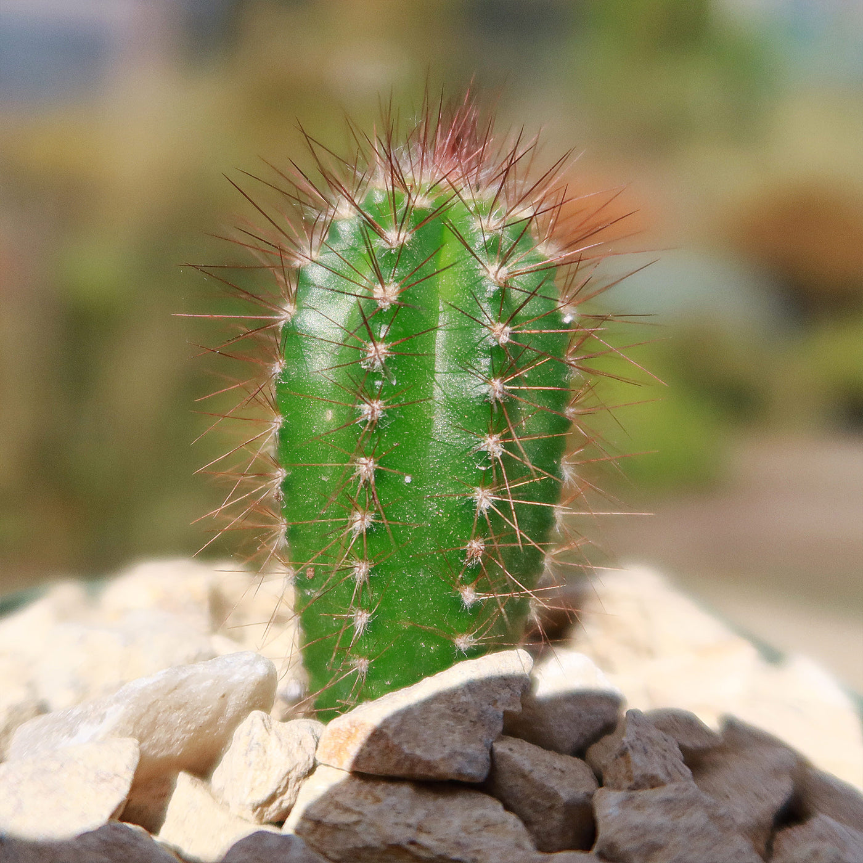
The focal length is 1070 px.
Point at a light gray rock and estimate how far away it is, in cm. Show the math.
Location: (164, 714)
Endpoints: (8, 748), (273, 691)
Apparent size = √((273 - 8)² + (748 - 691)²) = 271 px
True size ≈ 2.8 cm
Distance from the camera = focal length · true size / apparent size = 1070 · 2.8 / 271 = 11.1 cm
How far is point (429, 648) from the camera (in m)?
0.117
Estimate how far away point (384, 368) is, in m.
0.111
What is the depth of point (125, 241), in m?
0.148
